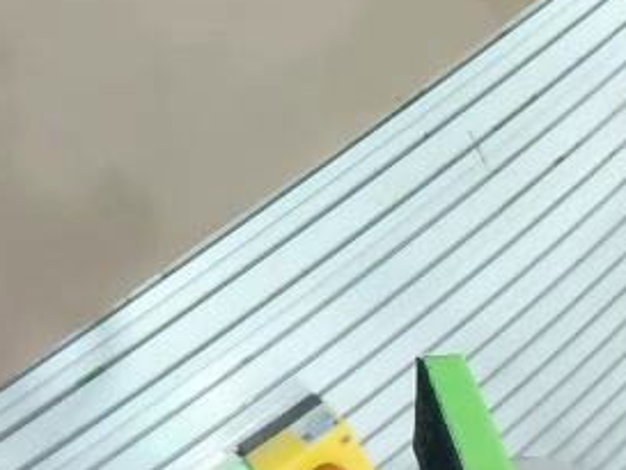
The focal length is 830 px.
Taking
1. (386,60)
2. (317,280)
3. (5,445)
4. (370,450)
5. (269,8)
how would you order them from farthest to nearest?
(370,450), (317,280), (5,445), (386,60), (269,8)

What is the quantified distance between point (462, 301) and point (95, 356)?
29.7cm

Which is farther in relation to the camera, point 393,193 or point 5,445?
point 393,193

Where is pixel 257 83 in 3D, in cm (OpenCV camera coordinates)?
(-2.8, -7.9, 42.9)

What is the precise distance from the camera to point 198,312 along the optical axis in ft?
1.93

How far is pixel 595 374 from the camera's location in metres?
0.76

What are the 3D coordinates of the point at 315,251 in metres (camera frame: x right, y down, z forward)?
(0.002, 0.012, 0.615)

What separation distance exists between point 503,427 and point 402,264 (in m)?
0.20

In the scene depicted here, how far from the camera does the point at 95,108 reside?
397mm

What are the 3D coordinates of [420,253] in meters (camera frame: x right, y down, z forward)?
(0.085, 0.015, 0.652)

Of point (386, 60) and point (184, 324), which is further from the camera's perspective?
point (184, 324)

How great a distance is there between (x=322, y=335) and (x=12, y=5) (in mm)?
354

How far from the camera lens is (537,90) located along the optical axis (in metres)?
0.67

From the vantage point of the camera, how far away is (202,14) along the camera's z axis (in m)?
0.41

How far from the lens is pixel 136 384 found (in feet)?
1.90

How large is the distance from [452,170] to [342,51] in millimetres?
231

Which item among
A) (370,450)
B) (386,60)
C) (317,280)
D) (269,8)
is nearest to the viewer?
(269,8)

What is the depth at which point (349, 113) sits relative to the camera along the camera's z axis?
0.45 metres

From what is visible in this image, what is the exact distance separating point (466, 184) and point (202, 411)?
269 mm

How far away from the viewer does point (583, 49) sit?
68.4cm

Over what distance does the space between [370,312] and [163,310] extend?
16.3 cm

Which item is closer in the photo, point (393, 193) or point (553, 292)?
point (393, 193)

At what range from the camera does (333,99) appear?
1.470 ft
